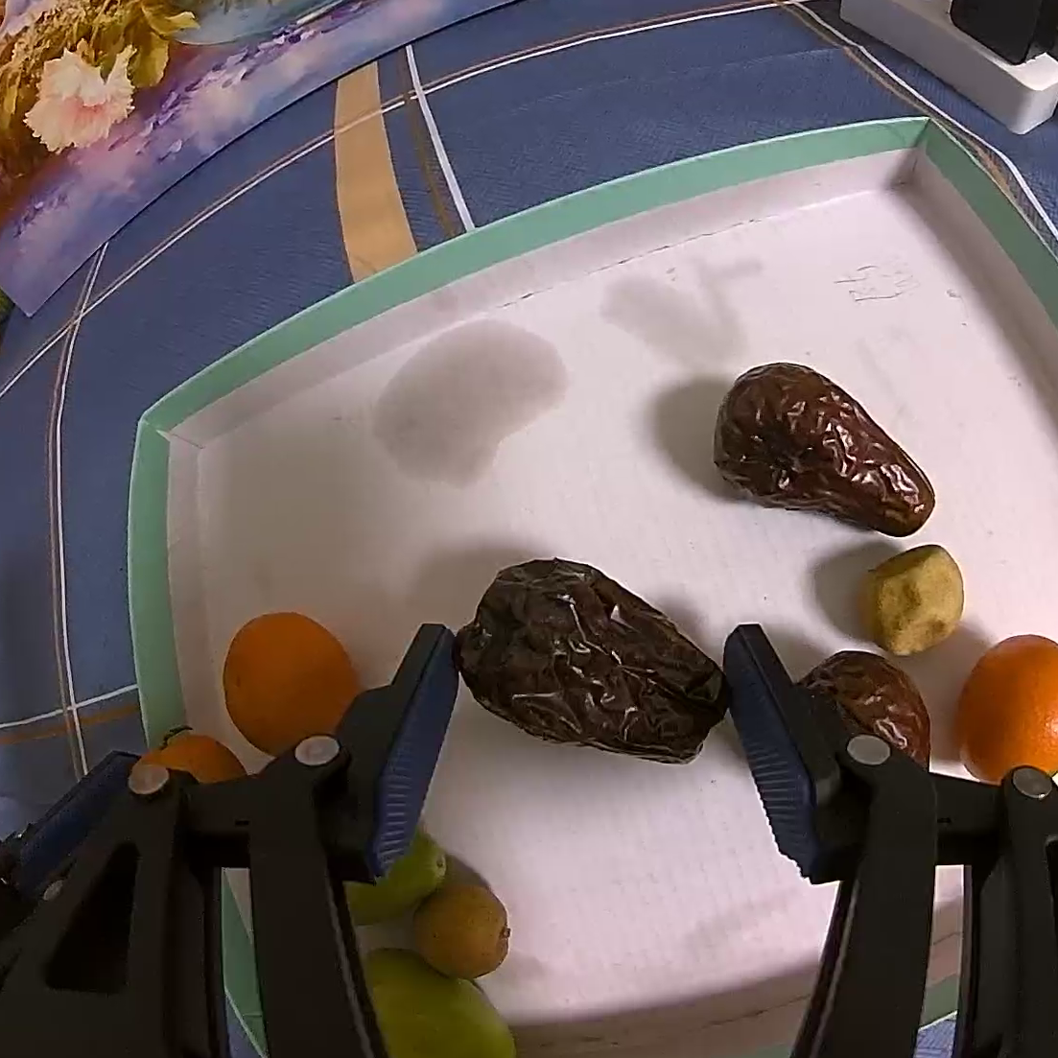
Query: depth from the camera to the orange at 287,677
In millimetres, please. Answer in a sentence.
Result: Looking through the camera, the orange at 287,677 is about 122 mm away.
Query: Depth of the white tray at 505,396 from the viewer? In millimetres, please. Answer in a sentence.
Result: In this image, the depth of the white tray at 505,396 is roughly 167 mm.
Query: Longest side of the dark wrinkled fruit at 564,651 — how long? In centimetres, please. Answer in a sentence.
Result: A ruler laid along the dark wrinkled fruit at 564,651 would read about 5 cm.
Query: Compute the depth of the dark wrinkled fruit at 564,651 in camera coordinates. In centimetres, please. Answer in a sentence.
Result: The estimated depth of the dark wrinkled fruit at 564,651 from the camera is 11 cm.
